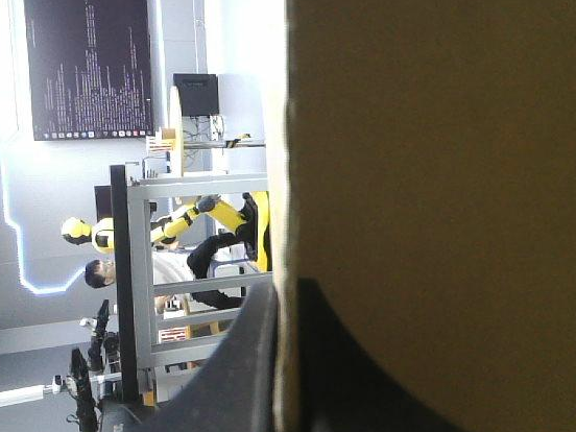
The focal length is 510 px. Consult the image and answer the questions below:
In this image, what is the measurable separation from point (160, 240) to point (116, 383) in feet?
4.91

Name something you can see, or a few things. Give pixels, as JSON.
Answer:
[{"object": "box", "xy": [452, 165]}]

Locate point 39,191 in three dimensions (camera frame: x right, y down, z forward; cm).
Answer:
(-230.7, -23.0, 478.2)

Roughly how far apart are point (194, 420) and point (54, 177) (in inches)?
205.17

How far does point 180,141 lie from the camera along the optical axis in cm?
322.6

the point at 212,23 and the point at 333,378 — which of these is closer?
the point at 333,378

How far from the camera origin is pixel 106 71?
4.73 meters

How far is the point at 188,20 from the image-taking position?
484.4 centimetres

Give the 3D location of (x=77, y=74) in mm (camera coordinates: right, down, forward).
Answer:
(-1930, -1301, 4667)

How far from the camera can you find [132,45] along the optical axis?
474.1cm

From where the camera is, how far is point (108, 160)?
16.027 ft

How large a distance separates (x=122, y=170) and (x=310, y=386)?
61.46 inches

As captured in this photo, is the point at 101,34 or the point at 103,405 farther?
the point at 101,34

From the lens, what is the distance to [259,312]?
3.94 inches

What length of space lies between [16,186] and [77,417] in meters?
3.64

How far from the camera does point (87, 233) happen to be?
10.444ft

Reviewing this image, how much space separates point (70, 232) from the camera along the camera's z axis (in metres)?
3.16

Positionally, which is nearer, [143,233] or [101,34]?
[143,233]
